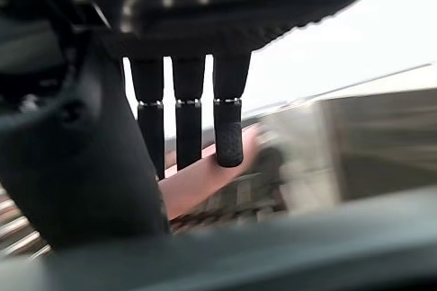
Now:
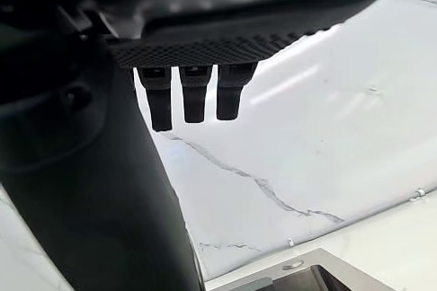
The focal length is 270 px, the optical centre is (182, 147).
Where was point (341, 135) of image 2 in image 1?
out of view
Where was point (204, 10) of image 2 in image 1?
on the gripper
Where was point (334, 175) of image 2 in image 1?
[343, 34]
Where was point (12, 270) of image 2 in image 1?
out of view
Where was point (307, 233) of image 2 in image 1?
[298, 93]
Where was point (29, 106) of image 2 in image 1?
on the gripper
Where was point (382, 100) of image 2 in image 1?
out of view
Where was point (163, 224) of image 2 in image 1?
on the gripper
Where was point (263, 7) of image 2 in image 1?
on the gripper
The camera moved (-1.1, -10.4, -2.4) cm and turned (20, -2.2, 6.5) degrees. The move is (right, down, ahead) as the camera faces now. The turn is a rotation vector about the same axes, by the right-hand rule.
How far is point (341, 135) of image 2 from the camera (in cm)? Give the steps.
Same point in image 1: out of view, so can't triangulate
Estimated depth ≈ 49.4 cm
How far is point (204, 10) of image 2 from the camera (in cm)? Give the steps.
Same point in image 1: it moves with the camera, so can't triangulate
Estimated depth ≈ 4.7 cm
